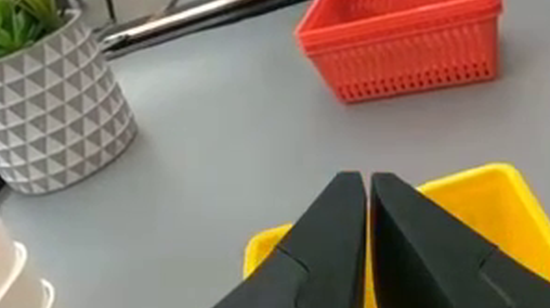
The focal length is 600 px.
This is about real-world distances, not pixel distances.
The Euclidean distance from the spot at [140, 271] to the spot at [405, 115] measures 20.5 cm.
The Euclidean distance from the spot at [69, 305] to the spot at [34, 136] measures 17.9 cm.
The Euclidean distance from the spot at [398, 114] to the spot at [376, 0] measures 14.7 cm.
